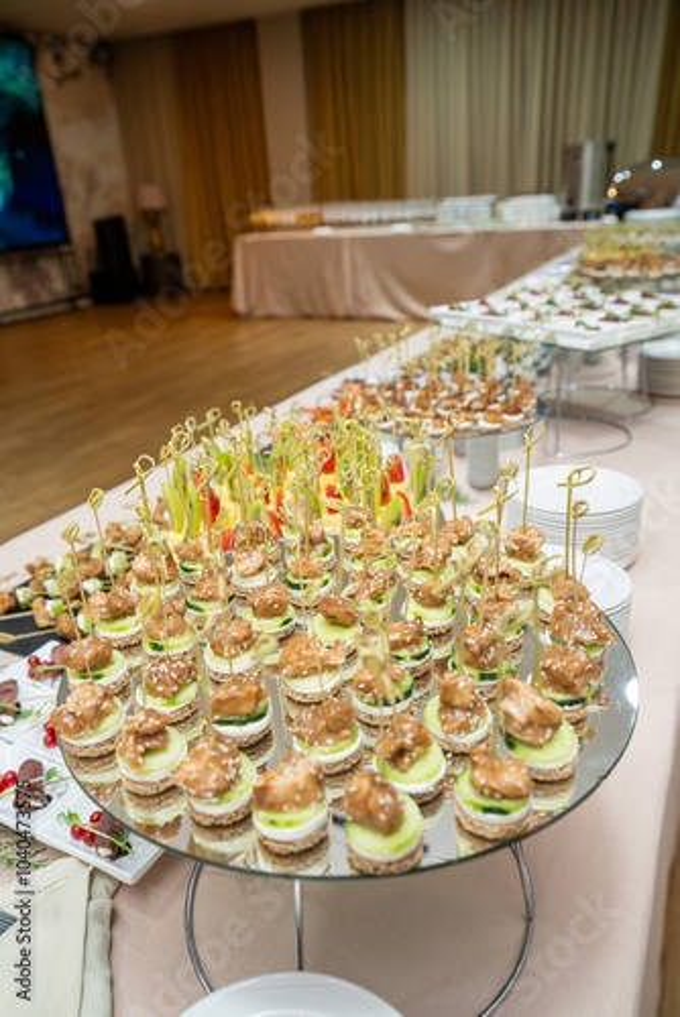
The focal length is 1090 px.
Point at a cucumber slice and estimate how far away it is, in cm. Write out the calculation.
Pixel: (485, 800)
Opposite edges: (457, 786), (520, 810)
Size in pixels = √((520 − 457)² + (810 − 786)²) = 67 px
Physical size ≈ 3.8 cm
Depth = focal length × physical size ÷ size in pixels = 1090 × 3.8 ÷ 67 = 61.8 cm
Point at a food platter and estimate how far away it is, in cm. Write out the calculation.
Pixel: (442, 818)
Opposite edges: (149, 843), (630, 737)
Size in pixels = √((630 − 149)² + (843 − 737)²) = 493 px
Physical size ≈ 29.3 cm
Depth = focal length × physical size ÷ size in pixels = 1090 × 29.3 ÷ 493 = 64.8 cm
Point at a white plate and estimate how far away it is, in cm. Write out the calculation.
Pixel: (90, 855)
Opposite edges: (45, 816), (147, 869)
Size in pixels = √((147 − 45)² + (869 − 816)²) = 115 px
Physical size ≈ 7.7 cm
Depth = focal length × physical size ÷ size in pixels = 1090 × 7.7 ÷ 115 = 73.0 cm
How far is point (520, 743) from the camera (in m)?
0.652
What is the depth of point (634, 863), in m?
0.721
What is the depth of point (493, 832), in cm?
61.6
